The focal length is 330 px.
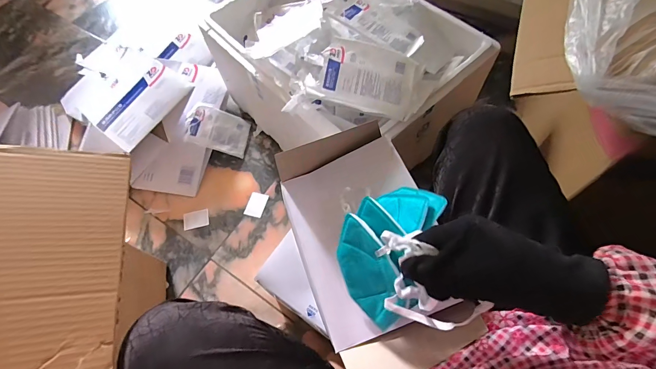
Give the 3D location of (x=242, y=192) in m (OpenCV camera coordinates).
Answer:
(-0.242, 0.024, 0.922)

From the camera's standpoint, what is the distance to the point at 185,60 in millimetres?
1081

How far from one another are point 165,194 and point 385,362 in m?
0.782

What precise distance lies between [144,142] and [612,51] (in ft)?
3.342

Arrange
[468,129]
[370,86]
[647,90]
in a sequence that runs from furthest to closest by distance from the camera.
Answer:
[370,86] → [468,129] → [647,90]

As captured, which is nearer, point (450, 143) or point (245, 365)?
point (245, 365)

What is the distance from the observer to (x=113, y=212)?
1.350ft

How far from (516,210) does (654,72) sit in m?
0.195

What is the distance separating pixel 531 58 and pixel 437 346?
38.0 cm

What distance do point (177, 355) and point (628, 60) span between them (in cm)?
58.1

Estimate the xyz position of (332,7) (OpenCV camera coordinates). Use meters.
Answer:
(0.009, -0.335, 0.618)

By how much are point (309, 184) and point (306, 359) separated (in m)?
0.243

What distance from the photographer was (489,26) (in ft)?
3.534

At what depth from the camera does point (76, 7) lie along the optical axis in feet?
4.418

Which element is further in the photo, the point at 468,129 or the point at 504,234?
the point at 468,129

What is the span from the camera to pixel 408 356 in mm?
383

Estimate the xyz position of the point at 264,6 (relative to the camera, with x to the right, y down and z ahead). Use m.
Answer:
(-0.171, -0.477, 0.875)

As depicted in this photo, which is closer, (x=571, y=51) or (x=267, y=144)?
(x=571, y=51)

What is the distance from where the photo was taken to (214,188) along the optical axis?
36.91 inches

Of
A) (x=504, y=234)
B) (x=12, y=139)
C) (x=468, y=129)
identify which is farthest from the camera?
(x=12, y=139)

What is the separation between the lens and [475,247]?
0.254 metres

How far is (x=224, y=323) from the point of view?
1.251 ft

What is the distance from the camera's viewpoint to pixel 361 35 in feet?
2.026
